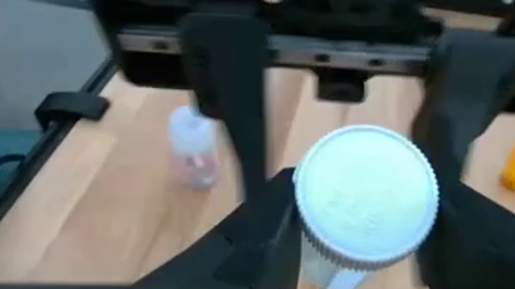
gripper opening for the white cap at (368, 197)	3 cm
